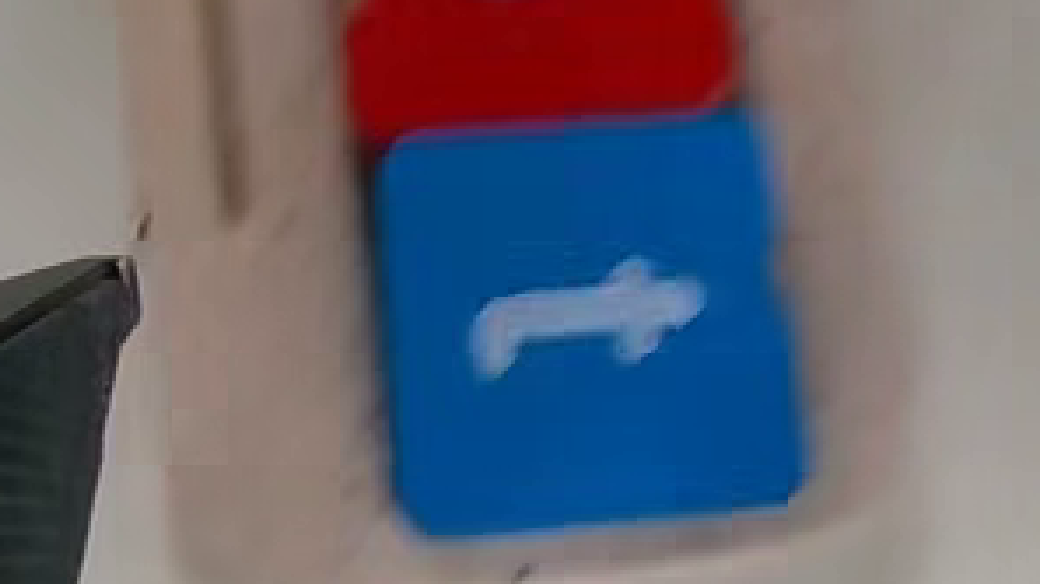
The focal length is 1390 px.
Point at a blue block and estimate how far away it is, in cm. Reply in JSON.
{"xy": [590, 368], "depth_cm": 10.5}
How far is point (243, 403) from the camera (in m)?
0.12
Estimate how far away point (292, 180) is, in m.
0.12
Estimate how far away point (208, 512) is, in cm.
11.5
